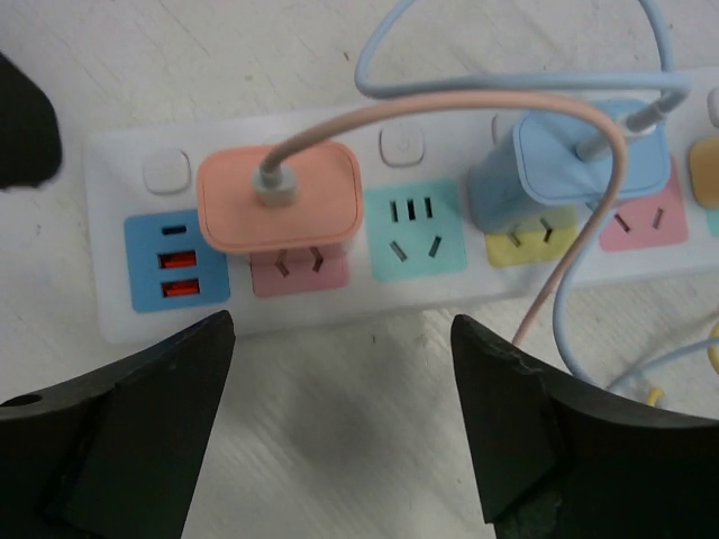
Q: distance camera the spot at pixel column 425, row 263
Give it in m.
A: It's about 0.155 m away.
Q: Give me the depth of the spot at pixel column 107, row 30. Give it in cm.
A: It's 18.6 cm away.
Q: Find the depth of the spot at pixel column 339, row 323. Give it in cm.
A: Estimated at 18.2 cm.
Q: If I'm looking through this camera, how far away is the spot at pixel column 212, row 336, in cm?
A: That's 13.4 cm.
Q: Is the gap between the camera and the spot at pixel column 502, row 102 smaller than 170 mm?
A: yes
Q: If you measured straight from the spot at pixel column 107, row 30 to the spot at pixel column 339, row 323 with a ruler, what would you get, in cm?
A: Around 16.0 cm.
